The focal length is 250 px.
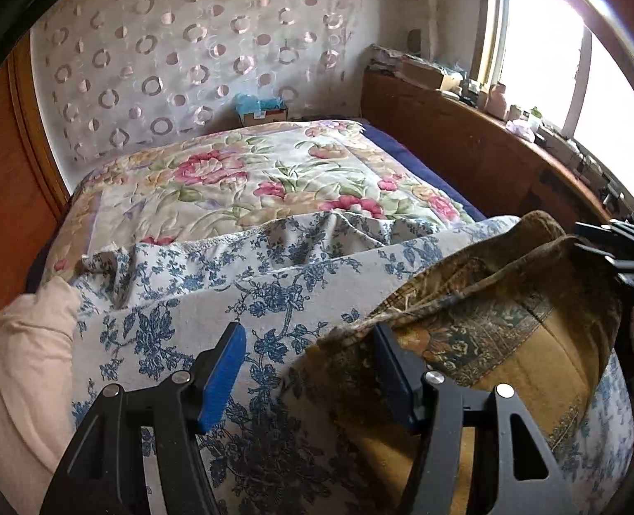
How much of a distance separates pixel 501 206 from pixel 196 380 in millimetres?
1459

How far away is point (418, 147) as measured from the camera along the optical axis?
4.856ft

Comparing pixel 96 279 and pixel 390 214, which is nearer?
pixel 96 279

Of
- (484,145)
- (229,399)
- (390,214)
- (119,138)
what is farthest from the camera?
(119,138)

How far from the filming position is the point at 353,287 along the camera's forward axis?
179 millimetres

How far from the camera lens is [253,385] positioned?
12.9 cm

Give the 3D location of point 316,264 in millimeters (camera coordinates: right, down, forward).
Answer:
(0, 5, 187)

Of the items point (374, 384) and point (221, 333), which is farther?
point (221, 333)

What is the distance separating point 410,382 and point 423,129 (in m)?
1.693

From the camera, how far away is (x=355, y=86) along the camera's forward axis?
66.25 inches

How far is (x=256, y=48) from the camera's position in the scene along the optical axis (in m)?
1.227

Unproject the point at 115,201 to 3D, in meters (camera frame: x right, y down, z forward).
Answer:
(-0.678, -0.200, 0.654)

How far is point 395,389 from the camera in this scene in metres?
0.078

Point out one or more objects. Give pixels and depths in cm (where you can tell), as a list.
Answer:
- brown-and-mustard garment [500, 339]: 12.0 cm
- cream cloth [29, 348]
- blue-flowered cloth [215, 315]: 15.4 cm
- bed [215, 187]: 72.8 cm

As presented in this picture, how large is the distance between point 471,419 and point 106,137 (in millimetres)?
2001

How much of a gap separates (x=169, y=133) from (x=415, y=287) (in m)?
1.827

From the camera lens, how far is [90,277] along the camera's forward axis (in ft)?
1.277

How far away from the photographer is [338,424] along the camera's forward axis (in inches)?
4.52
